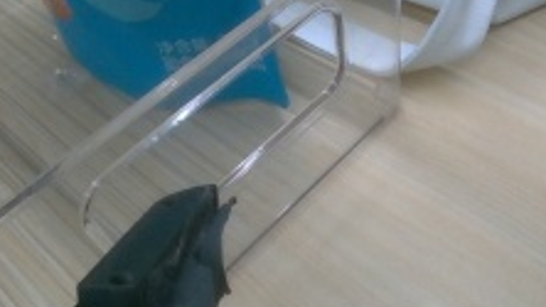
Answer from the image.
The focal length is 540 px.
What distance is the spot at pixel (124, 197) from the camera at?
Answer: 0.205 m
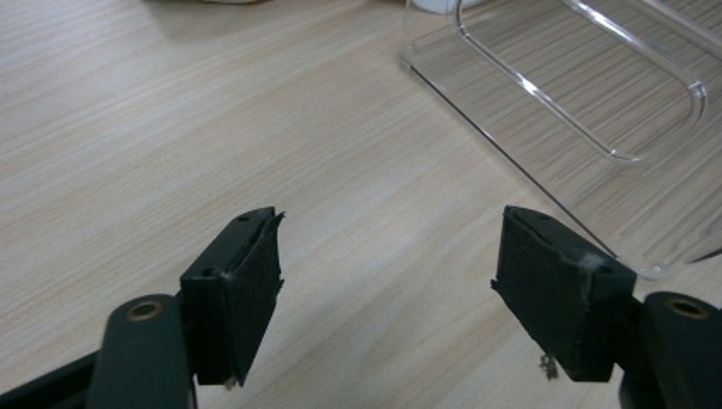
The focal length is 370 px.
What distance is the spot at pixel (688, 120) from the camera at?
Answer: 0.185 m
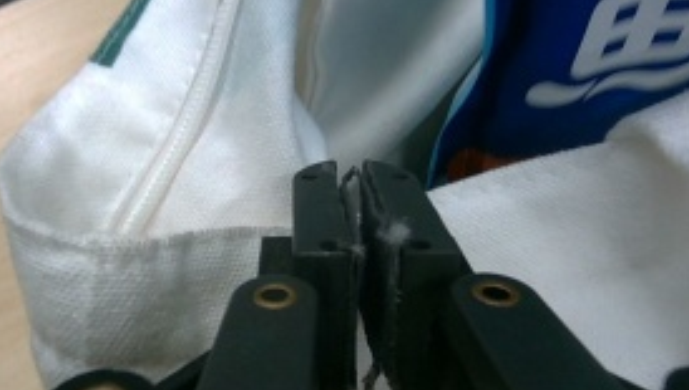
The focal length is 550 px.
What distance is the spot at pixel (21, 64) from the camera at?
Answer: 0.287 m
